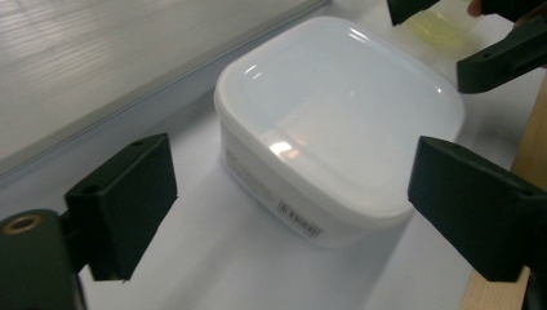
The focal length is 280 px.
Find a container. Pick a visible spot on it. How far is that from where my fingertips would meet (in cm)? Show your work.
Where the fingertips would meet: pixel (298, 160), depth ≈ 11.2 cm
Container: pixel (336, 122), depth ≈ 13.9 cm
Ahead = object depth - fingertip depth = 13.9 - 11.2 = 2.7 cm
Right of the fingertips ≈ 2.1 cm
Down from the fingertips ≈ -1.8 cm
Distance = √(ahead² + right² + down²) = √(2.7² + 2.1² + (-1.8)²) = 3.9 cm
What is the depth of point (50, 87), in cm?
17.9
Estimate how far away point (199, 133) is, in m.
0.198
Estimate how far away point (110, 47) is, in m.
0.207
